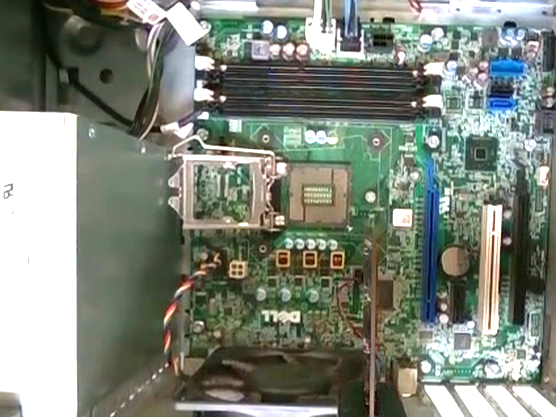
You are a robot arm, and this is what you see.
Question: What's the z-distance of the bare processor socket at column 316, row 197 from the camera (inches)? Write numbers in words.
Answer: fourteen inches

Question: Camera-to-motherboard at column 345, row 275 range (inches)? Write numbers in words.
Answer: fourteen inches

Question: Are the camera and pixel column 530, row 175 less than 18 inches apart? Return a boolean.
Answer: true

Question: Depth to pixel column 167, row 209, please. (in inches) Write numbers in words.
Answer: thirteen inches

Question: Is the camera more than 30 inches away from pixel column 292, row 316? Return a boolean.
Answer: false

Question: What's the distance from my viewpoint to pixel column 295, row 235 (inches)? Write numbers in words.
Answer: fourteen inches

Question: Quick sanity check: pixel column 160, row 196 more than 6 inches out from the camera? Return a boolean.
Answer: true

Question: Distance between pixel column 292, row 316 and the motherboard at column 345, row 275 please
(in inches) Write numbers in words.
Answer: two inches

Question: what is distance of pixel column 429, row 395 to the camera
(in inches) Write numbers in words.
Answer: thirteen inches

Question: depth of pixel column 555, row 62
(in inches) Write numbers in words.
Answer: thirteen inches

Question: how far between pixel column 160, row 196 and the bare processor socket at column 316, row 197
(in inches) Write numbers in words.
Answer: four inches

